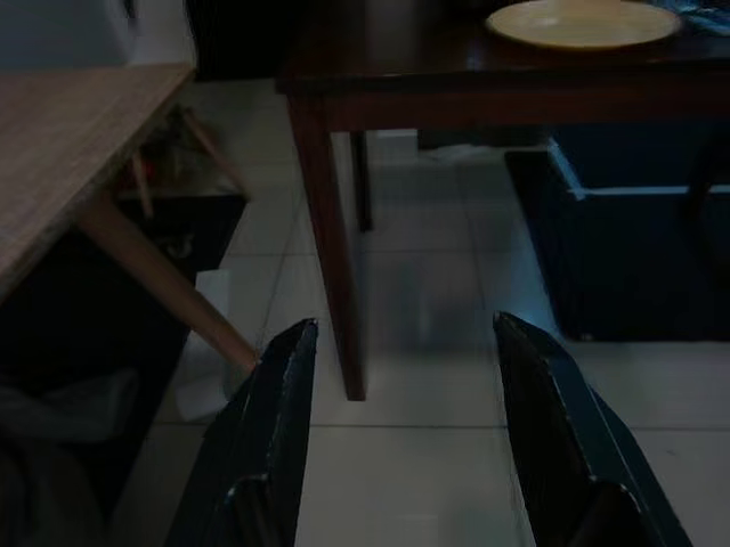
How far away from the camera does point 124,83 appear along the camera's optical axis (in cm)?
52.8

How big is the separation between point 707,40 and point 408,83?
0.333 metres

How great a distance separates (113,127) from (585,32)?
0.510m

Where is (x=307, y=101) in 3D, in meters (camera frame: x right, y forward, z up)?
(-0.071, 0.538, 0.194)

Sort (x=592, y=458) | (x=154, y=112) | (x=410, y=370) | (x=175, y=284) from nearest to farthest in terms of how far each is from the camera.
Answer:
(x=592, y=458) → (x=154, y=112) → (x=175, y=284) → (x=410, y=370)

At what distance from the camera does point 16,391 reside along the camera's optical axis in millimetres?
807

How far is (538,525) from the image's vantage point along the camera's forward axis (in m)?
0.080

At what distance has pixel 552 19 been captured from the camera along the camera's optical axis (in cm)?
55.4

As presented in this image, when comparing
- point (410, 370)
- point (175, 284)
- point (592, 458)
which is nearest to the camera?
point (592, 458)

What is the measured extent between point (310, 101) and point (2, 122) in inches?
12.96

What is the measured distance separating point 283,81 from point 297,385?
499 mm

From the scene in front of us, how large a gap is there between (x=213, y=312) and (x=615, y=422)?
69.3 cm

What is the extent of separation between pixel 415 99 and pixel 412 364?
64.7 cm

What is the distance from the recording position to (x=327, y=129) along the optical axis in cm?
56.5

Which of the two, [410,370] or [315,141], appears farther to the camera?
[410,370]

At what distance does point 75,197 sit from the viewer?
0.360 m

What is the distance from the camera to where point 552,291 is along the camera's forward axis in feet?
3.804

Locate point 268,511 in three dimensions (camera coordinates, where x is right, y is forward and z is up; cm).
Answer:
(-1.5, 6.8, -3.6)

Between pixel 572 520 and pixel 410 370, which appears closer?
pixel 572 520

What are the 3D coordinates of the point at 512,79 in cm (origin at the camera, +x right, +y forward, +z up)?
(15.8, 50.9, 20.8)

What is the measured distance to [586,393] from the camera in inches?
3.12

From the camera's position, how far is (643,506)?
0.062 metres

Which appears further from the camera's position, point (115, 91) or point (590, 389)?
point (115, 91)
